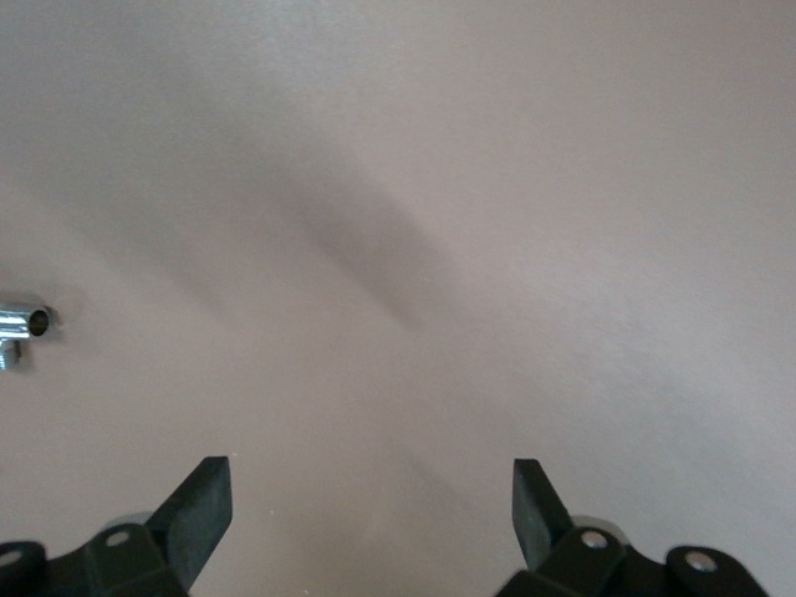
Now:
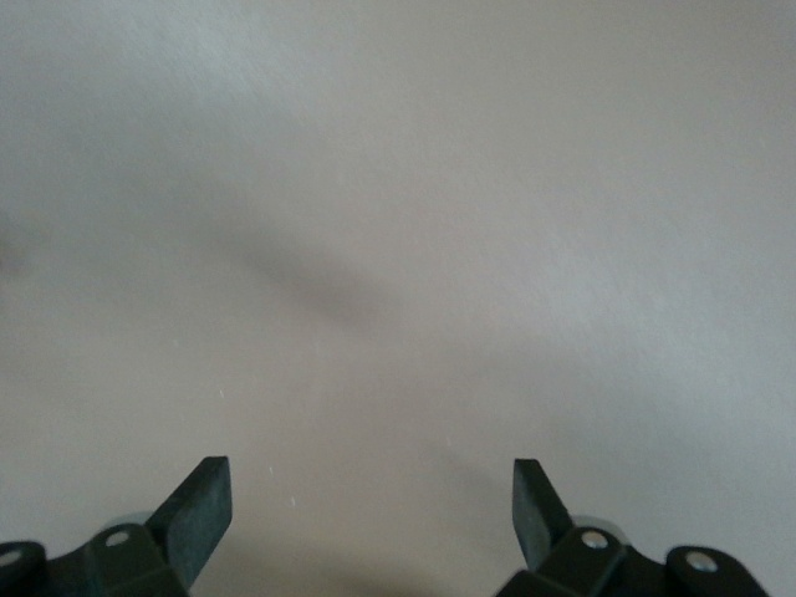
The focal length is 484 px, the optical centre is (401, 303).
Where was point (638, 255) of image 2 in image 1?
[749, 483]
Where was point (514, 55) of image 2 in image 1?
[676, 255]
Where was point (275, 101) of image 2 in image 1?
[401, 246]
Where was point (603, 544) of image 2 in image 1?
on the gripper
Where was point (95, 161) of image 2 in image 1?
[191, 264]
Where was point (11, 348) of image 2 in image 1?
[67, 427]
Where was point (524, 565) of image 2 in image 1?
on the gripper
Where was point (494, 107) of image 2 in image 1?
[639, 304]
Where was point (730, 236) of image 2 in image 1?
out of view
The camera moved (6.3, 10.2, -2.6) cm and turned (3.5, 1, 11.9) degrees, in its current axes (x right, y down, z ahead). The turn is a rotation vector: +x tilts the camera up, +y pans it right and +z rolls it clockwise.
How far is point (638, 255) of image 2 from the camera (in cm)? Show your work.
In image 1: (749, 483)
Lens distortion: small
Corrected for the turn = (749, 483) rotated by (-3.5, -1, -11.9) degrees = (776, 438)
Shift in y = 438 − 255 = 183 px
Pixels from centre = 438 − 303 = 135 px
Depth = (focal length × move down − pixels from centre × move ahead) ÷ shift = (484 × 10.2 − 135 × (-2.6)) ÷ 183 = (4936.8 − (-351)) ÷ 183 = 5287.8 ÷ 183 = 28.9 cm
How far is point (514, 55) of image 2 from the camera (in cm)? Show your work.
In image 1: (676, 255)
Lens distortion: small
Corrected for the turn = (676, 255) rotated by (-3.5, -1, -11.9) degrees = (651, 231)
Shift in y = 231 − 55 = 176 px
Pixels from centre = 231 − 303 = -72 px
Depth = (focal length × move down − pixels from centre × move ahead) ÷ shift = (484 × 10.2 − (-72) × (-2.6)) ÷ 176 = (4936.8 − 187.2) ÷ 176 = 4749.6 ÷ 176 = 27.0 cm
